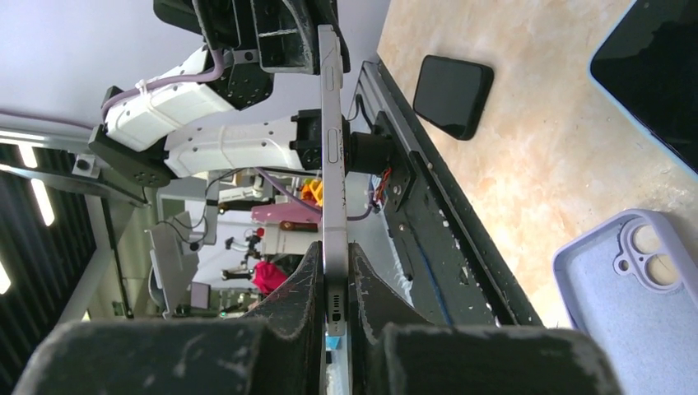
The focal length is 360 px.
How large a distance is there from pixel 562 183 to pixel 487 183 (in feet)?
0.28

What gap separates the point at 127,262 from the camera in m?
4.56

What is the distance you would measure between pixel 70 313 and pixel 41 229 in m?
1.11

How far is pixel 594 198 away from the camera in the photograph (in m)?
0.23

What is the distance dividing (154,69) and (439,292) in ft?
2.29

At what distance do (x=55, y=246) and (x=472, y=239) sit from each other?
4654 mm

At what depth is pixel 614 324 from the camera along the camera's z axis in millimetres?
205

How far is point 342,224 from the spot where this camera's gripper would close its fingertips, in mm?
40

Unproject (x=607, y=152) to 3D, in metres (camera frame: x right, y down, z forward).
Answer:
(0.162, -0.030, 0.222)

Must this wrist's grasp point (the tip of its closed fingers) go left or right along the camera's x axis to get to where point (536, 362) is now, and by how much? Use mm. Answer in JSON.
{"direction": "right", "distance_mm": 21}

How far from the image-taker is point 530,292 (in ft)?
0.89

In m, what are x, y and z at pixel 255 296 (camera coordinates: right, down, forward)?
(-0.903, 0.932, 3.424)

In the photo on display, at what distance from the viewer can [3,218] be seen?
2963 millimetres

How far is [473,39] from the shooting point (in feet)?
1.24

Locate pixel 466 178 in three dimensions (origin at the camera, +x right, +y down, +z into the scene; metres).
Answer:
(0.122, -0.023, 0.369)

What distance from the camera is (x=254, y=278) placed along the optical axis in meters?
2.96

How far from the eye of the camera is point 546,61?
0.904 feet

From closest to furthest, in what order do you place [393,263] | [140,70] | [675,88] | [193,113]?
[675,88] < [193,113] < [393,263] < [140,70]

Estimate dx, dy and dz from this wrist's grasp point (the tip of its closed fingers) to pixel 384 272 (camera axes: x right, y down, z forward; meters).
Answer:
(0.057, 0.089, 0.388)

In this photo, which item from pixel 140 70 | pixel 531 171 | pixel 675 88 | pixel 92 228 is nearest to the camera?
pixel 675 88

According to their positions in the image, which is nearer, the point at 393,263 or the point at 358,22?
the point at 393,263

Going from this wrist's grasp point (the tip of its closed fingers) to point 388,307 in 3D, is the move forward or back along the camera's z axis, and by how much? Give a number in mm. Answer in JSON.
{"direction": "back", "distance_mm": 66}

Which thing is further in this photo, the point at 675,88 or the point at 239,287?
the point at 239,287

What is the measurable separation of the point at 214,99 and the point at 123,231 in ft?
15.95

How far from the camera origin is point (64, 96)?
2.404 ft

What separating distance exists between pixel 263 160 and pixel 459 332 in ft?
1.67
